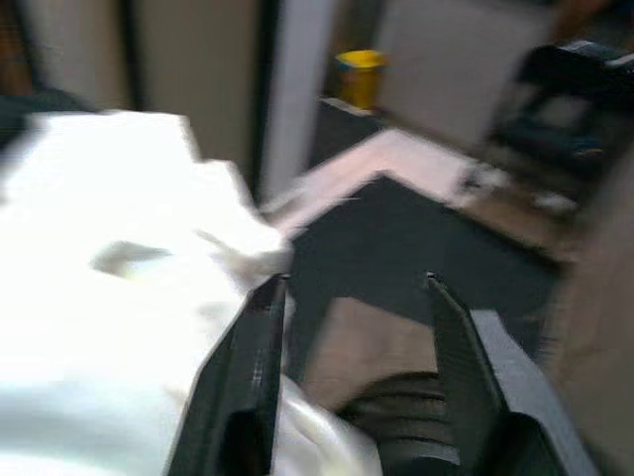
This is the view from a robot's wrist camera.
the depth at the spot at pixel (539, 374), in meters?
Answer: about 0.072 m
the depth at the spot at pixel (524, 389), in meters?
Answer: about 0.068 m
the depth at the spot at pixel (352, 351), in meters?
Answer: about 0.956 m
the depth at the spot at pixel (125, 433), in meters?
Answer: about 0.099 m
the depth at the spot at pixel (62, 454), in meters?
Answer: about 0.095 m
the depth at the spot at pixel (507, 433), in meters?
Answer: about 0.068 m
